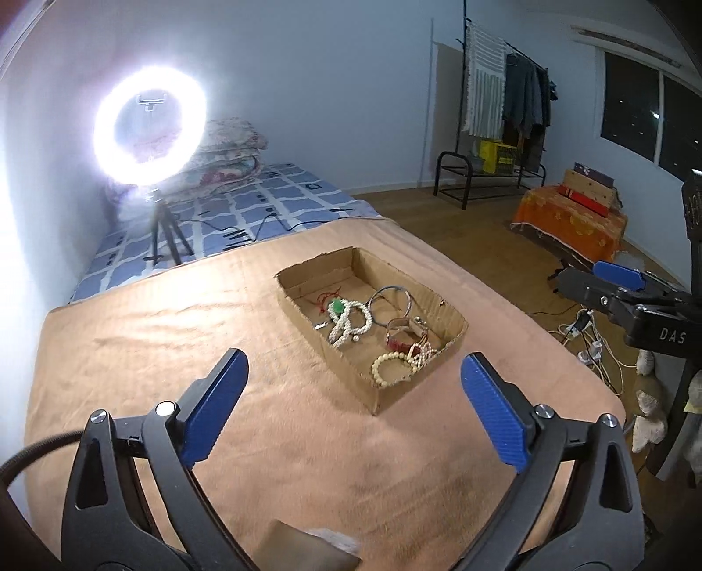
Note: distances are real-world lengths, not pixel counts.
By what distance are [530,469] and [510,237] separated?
1.726 m

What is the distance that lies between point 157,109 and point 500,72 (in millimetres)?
2302

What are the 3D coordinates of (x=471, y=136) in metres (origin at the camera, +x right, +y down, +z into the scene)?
(1.080, -1.269, 2.022)

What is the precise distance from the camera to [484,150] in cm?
186.6

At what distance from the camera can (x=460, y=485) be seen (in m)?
0.212

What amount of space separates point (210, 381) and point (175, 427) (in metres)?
0.025

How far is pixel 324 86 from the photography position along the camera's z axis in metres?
1.404

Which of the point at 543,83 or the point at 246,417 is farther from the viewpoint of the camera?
the point at 543,83

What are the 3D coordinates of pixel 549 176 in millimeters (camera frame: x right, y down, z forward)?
(2229, -1142, 2291)

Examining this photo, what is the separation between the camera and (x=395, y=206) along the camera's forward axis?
1810 mm

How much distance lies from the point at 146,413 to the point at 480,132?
2298 mm

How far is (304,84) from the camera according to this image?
4.388ft

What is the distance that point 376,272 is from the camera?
0.471 m

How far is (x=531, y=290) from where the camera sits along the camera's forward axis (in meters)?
1.031

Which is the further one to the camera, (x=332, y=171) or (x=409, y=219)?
(x=332, y=171)

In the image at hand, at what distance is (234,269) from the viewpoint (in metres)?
0.532

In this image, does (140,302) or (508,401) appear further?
(140,302)

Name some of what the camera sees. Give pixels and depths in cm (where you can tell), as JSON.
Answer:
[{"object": "bright ring light", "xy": [149, 128]}, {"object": "tan blanket", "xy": [176, 334], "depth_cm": 37.6}, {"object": "cream bead bracelet", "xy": [388, 371]}, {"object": "orange-covered bench", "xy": [570, 220], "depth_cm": 116.0}, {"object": "silver bangle", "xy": [391, 303]}, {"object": "clothes rack", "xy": [505, 110], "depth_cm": 167.0}]
